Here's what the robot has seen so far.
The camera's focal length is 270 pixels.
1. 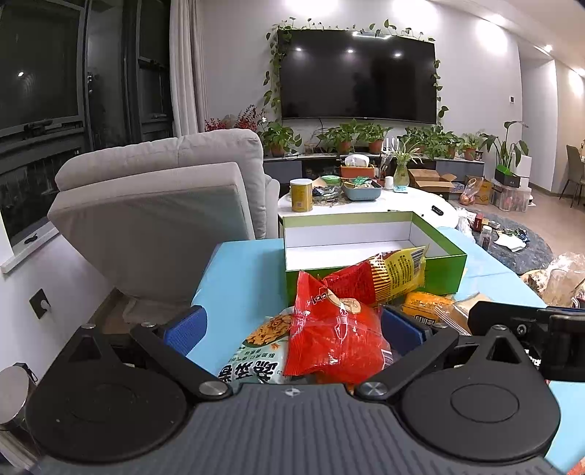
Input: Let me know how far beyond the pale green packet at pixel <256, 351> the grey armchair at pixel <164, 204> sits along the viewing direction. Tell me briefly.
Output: That's about 10.4in.
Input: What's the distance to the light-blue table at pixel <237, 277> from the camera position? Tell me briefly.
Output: It's 18.4in away.
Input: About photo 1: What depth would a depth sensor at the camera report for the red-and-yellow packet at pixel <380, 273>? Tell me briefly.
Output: 11.9in, roughly.
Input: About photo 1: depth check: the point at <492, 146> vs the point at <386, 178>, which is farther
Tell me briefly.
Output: The point at <492, 146> is further.
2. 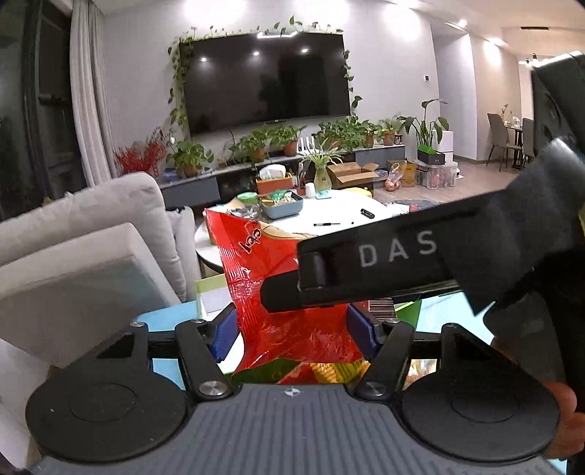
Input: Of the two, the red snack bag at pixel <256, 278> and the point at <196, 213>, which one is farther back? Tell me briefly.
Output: the point at <196, 213>
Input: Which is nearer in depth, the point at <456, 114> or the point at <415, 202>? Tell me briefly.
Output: the point at <415, 202>
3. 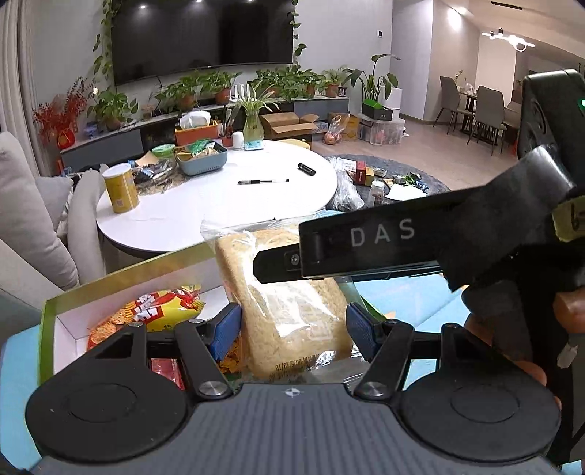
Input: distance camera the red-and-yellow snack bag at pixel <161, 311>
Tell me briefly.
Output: Looks like 8.0in.
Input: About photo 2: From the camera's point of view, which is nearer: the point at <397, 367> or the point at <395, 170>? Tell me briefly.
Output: The point at <397, 367>, it seems.
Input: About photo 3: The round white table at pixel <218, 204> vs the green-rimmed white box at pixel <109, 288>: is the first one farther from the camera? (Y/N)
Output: Y
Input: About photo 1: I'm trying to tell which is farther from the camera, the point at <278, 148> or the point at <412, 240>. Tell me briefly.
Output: the point at <278, 148>
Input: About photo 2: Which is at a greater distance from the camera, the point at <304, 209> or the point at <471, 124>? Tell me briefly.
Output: The point at <471, 124>.
